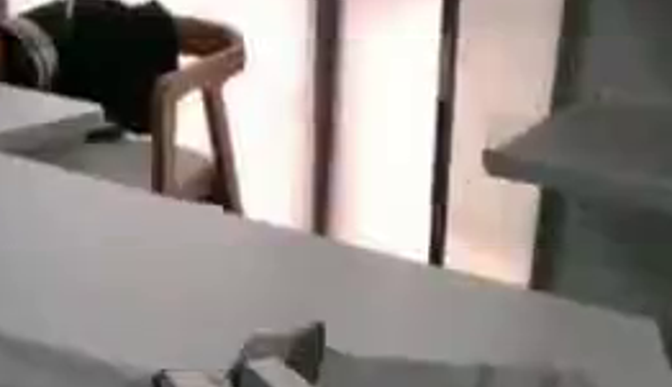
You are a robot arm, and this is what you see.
From where the picture was taken, the spot at pixel (x=493, y=42) is about 1.5 m away.
Comparing how far the spot at pixel (x=298, y=203) and the spot at pixel (x=496, y=47) are from the camera, the farther is the spot at pixel (x=298, y=203).
The camera is separated from the spot at pixel (x=173, y=52) by 2.1 m.
The difference in camera distance, the spot at pixel (x=362, y=67) minus the spot at pixel (x=162, y=206), is 1.2 m.
In this image, the depth of the spot at pixel (x=601, y=293) is roughly 1.5 m.
The distance from the spot at pixel (x=362, y=67) to the spot at pixel (x=298, y=203) is 0.4 m.
The segment joining the spot at pixel (x=493, y=42) and the spot at pixel (x=162, y=206) has a length of 0.9 m.
